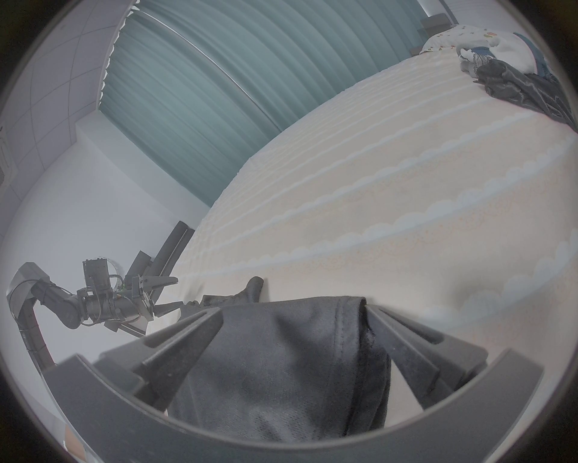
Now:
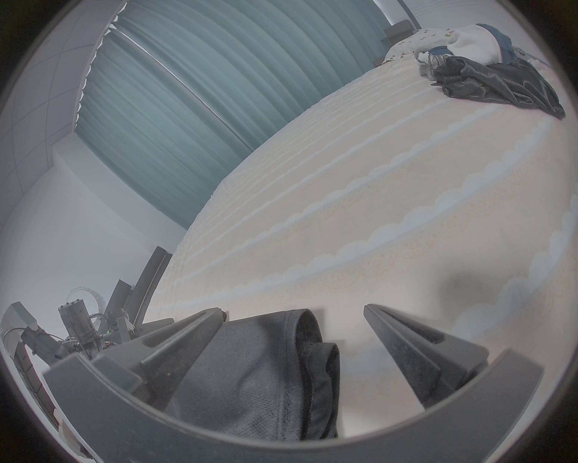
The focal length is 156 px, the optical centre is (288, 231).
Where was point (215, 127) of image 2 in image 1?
[245, 107]
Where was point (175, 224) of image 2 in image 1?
[198, 201]
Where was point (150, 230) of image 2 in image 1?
[174, 205]
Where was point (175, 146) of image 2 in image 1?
[203, 123]
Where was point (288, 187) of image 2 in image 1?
[332, 163]
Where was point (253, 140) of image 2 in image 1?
[283, 121]
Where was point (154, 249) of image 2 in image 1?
[176, 224]
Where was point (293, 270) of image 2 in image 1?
[347, 238]
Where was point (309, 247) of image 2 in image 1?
[364, 217]
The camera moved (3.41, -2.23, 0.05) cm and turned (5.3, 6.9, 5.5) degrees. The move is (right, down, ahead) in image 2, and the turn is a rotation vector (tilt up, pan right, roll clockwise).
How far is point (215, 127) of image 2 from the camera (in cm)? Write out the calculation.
In image 1: (245, 107)
Lens distortion: too large to triangulate
Depth ≈ 119.0 cm
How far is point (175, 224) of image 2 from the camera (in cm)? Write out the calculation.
In image 1: (198, 201)
Lens distortion: too large to triangulate
Depth ≈ 201.7 cm
